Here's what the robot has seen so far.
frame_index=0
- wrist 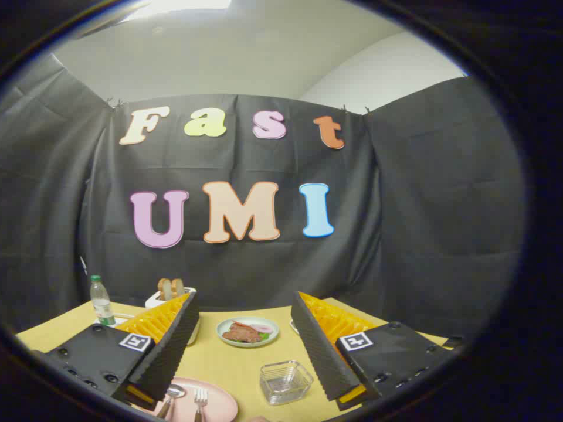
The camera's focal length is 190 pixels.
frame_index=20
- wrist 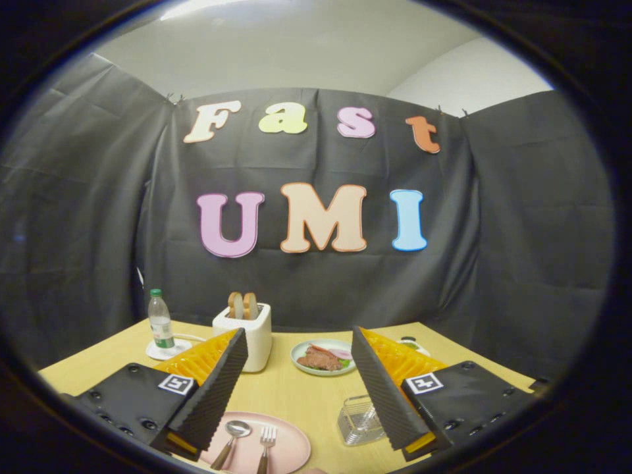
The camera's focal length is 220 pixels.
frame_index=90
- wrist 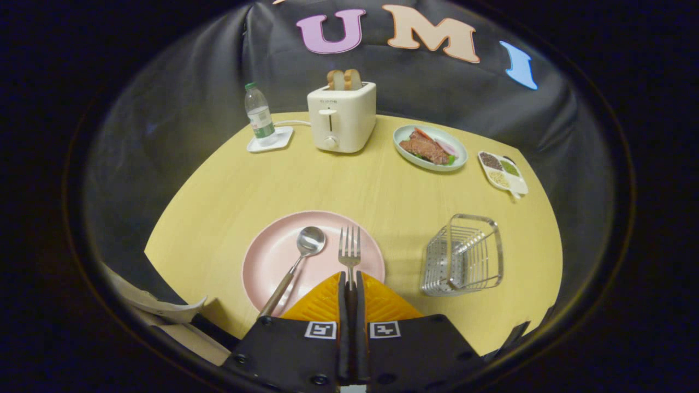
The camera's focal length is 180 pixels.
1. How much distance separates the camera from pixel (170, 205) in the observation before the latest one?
I'd estimate 80.2 cm.
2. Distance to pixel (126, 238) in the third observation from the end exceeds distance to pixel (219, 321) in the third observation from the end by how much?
Depth difference is 11.0 cm.
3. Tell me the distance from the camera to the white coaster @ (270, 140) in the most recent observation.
Roughly 46.8 cm.
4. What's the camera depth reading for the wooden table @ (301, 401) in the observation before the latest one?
That's 32.8 cm.
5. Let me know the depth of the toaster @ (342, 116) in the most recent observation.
It's about 33.0 cm away.
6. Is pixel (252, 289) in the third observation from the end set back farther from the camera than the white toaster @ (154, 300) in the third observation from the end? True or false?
true
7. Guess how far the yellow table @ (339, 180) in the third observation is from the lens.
The yellow table @ (339, 180) in the third observation sits about 37.2 cm away.
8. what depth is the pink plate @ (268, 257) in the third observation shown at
Around 25.7 cm.
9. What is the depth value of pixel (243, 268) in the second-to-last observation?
It's 80.8 cm away.
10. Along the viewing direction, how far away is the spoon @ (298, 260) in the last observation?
Maybe 24.8 cm.
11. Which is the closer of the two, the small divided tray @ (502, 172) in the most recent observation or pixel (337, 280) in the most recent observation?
It's pixel (337, 280) in the most recent observation.
